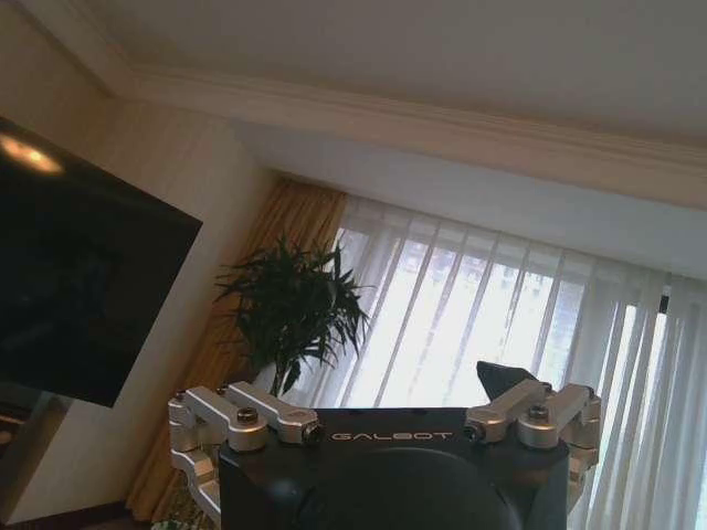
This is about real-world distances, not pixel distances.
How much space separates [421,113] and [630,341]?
167.3cm

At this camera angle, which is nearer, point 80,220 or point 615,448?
point 80,220

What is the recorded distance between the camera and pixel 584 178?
1774mm

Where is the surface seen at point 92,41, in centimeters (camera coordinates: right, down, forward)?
(-140.1, -121.6, 230.5)

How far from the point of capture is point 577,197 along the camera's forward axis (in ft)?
6.15

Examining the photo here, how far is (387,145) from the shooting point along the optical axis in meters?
2.04

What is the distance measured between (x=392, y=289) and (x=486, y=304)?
1.874 ft

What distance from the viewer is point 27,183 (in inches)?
64.86

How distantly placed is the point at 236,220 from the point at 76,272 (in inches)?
42.64

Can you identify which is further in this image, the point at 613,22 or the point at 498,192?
the point at 498,192

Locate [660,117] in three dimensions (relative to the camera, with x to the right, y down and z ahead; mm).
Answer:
(1134, -565, 1608)

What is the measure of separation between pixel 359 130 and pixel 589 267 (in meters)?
1.56

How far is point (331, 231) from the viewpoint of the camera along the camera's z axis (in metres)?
2.83

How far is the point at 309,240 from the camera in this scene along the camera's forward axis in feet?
9.19

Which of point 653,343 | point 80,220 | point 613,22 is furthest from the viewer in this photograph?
point 653,343

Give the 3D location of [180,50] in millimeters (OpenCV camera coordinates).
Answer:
(-925, -1163, 2295)

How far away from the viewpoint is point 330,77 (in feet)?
6.81

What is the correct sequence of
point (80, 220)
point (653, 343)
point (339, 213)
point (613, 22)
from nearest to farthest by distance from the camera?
1. point (613, 22)
2. point (80, 220)
3. point (653, 343)
4. point (339, 213)

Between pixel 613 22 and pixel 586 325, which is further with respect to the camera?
pixel 586 325

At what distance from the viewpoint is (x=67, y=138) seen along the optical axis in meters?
2.43

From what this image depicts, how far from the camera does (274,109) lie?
2.25 metres

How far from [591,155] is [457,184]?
0.60 m

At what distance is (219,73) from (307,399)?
1.92 metres
